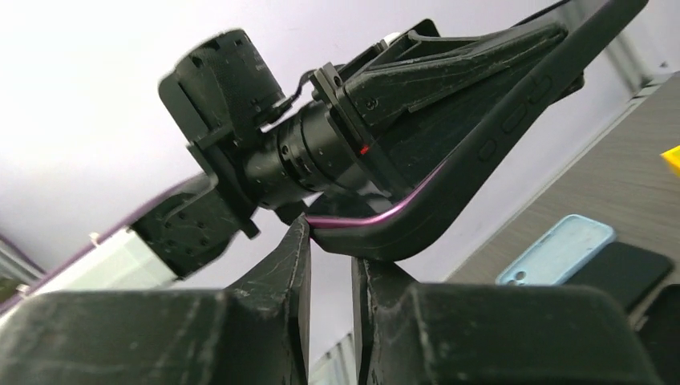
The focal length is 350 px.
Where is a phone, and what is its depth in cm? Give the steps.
Position in the image: (626, 269)
Edge pixels: (599, 253), (643, 297)
Span in pixels = √((643 - 599)² + (297 - 253)²) = 62 px
Real span ≈ 7.2 cm
Depth = focal length · real span / span in pixels = 350 · 7.2 / 62 = 40.6 cm
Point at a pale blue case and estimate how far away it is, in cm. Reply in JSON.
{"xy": [572, 242], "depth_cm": 46.1}
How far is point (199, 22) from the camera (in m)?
0.542
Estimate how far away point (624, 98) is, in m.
0.665
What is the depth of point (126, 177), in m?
0.578
